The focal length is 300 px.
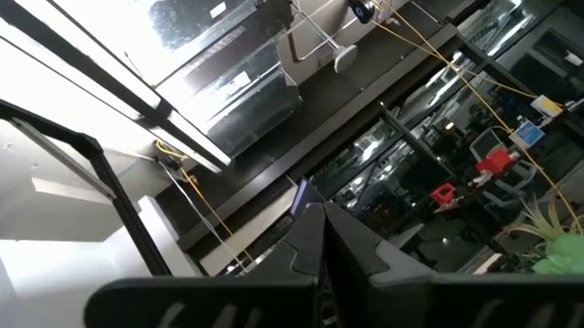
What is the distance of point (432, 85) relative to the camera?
3678 millimetres

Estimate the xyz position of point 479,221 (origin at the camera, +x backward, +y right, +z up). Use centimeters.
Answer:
(-272.1, 168.1, -53.1)

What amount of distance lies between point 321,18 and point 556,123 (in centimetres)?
230.2

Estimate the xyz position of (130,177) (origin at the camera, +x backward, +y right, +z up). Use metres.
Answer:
(-3.113, -1.764, -0.134)

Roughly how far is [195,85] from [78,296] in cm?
210.0

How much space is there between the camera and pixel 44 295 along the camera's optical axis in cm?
233.6

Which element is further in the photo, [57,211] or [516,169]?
[516,169]

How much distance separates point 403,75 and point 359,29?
2.579 ft

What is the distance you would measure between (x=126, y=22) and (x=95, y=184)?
4.053 feet

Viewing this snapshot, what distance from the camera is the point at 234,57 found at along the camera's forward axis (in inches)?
92.61

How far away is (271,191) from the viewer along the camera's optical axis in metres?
3.553

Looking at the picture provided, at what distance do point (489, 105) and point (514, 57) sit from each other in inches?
28.02

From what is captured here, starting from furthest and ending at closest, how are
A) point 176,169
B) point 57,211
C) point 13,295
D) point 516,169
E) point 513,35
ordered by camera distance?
point 513,35, point 176,169, point 516,169, point 57,211, point 13,295

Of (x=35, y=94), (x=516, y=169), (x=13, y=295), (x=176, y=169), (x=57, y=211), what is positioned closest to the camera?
(x=35, y=94)

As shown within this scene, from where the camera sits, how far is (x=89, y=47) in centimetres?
117.9

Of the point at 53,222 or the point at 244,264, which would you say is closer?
the point at 53,222

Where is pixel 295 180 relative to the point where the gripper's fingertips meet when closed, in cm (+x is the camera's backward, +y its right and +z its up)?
(-344.8, -4.1, -17.7)

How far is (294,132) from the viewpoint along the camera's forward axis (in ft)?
11.696

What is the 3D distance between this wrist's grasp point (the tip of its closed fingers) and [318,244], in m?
0.037

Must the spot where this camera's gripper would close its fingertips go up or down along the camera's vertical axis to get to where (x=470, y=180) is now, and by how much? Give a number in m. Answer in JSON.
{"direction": "down", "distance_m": 0.113}

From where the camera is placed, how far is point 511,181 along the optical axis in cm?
292.5

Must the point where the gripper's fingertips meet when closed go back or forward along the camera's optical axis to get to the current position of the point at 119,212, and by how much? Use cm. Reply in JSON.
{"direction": "forward", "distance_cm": 69.4}

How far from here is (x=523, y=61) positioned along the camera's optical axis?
3634 millimetres

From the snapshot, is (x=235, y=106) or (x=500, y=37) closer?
(x=235, y=106)

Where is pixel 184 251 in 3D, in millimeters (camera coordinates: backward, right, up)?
(-3412, -1307, -1002)

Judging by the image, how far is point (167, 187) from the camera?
3591mm

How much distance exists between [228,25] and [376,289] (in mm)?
2330
